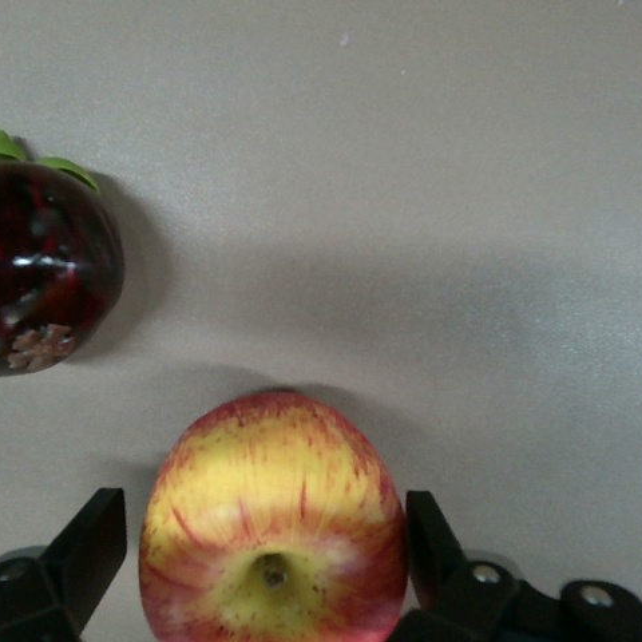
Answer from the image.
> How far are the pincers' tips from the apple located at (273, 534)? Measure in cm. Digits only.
5.2
